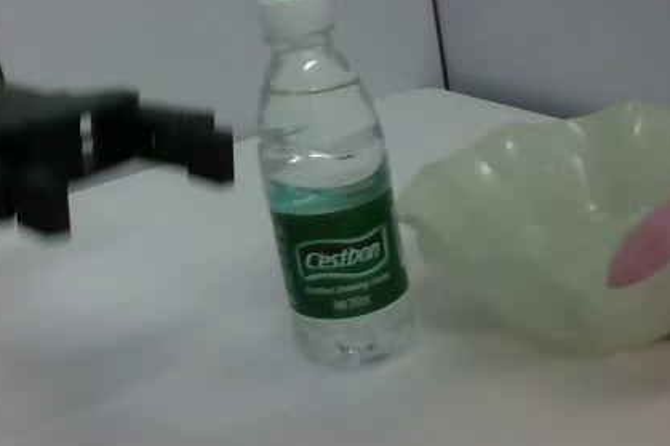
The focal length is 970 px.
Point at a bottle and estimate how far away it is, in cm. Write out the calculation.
Position in the image: (320, 136)
Opposite edges: (265, 189), (387, 165)
Apparent size = √((387 - 265)² + (189 - 165)²) = 124 px
Real size ≈ 5.7 cm
Distance from the camera = focal length · real size / apparent size = 970 · 5.7 / 124 = 44.6 cm
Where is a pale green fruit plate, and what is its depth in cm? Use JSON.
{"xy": [523, 216], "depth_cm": 54.5}
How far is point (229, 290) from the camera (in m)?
0.58
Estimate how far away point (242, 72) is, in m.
0.89
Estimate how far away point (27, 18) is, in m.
0.82
